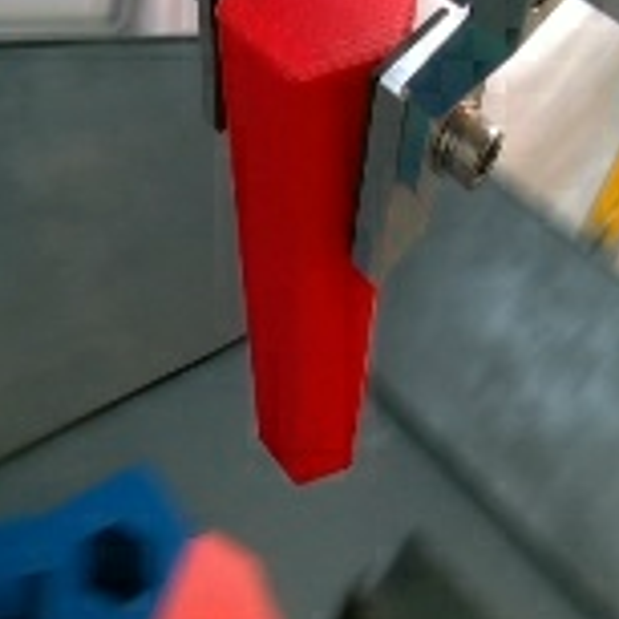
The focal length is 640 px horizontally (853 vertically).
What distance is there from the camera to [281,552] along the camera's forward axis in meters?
0.455

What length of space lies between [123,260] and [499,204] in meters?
0.368

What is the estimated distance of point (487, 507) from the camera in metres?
0.564

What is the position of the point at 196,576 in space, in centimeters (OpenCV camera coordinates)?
(-5.3, 9.4, 29.7)

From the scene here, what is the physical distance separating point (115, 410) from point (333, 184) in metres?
0.384

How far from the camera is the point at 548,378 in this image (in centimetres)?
57.9

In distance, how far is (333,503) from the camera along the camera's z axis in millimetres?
504

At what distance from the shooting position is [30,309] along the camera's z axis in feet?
1.412

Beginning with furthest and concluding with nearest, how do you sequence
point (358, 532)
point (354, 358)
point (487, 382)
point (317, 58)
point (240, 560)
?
point (487, 382) > point (358, 532) > point (240, 560) > point (354, 358) > point (317, 58)

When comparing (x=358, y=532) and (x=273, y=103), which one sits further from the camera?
(x=358, y=532)

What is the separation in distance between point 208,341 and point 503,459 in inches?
10.59

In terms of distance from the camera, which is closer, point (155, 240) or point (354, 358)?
point (354, 358)

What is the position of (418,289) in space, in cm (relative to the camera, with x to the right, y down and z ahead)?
(10.5, -1.5, 62.6)

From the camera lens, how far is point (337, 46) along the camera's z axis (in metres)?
0.122

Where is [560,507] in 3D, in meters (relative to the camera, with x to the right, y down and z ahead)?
(0.209, 0.125, 0.547)

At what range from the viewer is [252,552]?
44.6 cm

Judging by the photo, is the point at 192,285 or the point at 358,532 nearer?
the point at 358,532

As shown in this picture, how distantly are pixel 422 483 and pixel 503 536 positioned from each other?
7.4 cm

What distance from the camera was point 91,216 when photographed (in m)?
0.470

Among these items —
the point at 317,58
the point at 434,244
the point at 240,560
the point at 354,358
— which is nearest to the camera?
the point at 317,58

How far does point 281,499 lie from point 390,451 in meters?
0.124

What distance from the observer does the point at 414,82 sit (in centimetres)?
11.5

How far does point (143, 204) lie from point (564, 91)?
0.452 m
